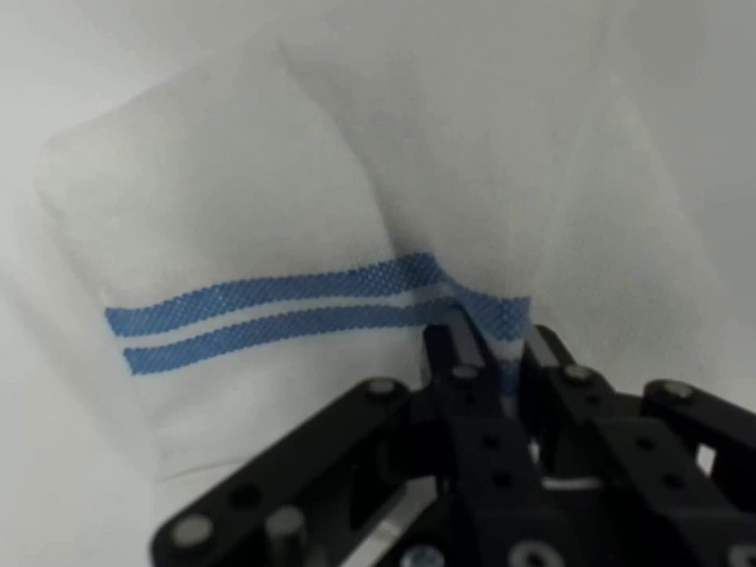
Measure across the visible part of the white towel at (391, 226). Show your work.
Physical size ≈ 17.9 cm
Edges: (97, 299), (660, 161)
Size in pixels = √((660 − 97)² + (299 − 161)²) = 580 px
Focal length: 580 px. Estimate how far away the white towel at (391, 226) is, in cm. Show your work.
Distance = focal length × physical size / size in pixels = 580 × 17.9 / 580 = 17.9 cm
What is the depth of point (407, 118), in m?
0.168
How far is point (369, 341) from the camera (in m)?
0.188
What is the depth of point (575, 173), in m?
0.173
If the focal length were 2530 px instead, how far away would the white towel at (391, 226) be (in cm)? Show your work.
Distance = focal length × physical size / size in pixels = 2530 × 17.9 / 580 = 78.1 cm
